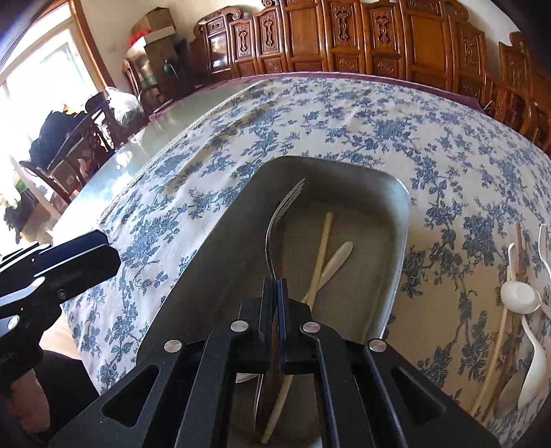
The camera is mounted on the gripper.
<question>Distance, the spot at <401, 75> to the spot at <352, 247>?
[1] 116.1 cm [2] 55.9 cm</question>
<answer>1</answer>
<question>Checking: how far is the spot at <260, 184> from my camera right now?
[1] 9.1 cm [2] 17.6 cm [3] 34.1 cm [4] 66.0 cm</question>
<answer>2</answer>
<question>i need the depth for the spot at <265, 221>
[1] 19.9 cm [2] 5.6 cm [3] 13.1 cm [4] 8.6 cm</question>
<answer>1</answer>
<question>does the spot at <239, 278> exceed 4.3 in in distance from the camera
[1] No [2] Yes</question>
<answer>2</answer>
